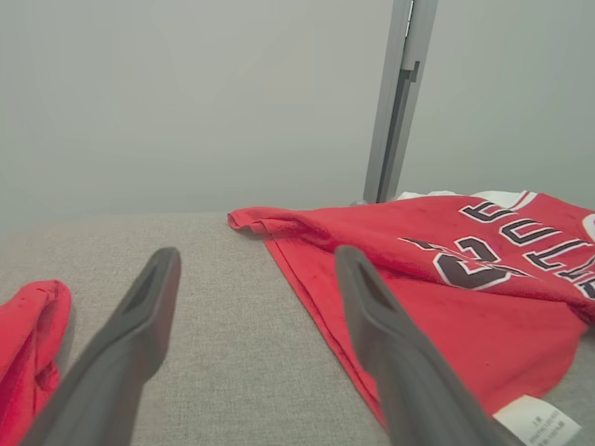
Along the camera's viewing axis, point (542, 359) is 238 mm out.
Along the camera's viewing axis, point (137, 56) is 625 mm out.
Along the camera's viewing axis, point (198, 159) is 722 mm out.
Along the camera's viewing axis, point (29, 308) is 219 mm out.
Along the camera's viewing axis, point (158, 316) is 80 mm out.
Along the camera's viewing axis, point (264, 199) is 767 mm out.
